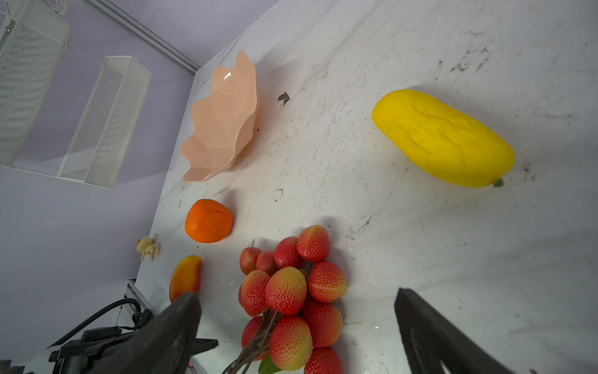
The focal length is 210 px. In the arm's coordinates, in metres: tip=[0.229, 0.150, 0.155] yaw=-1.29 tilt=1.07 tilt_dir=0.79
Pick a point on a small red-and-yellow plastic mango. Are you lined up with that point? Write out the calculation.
Small red-and-yellow plastic mango: pixel (184, 277)
Spot straight below the gripper: (395, 288)
Gap right in the picture ≈ -0.346 m
Gap up in the picture ≈ 0.010 m
Picture right, in the arm's axes = (cos(yaw), sin(yaw)) = (cos(-1.29), sin(-1.29)) = (0.277, -0.961)
Picture up, in the arm's axes = (-sin(yaw), cos(yaw)) = (0.961, 0.277)
Move = gap right * picture right + gap up * picture up = -0.346 * (0.277, -0.961) + 0.010 * (0.961, 0.277) = (-0.086, 0.335) m
Target = tip + move = (0.229, 0.150) + (-0.086, 0.335) = (0.143, 0.485) m
Distance to move = sqrt((-0.086)^2 + 0.335^2) = 0.346 m
Lined up (within 0.02 m)? 0.346 >= 0.02, so no
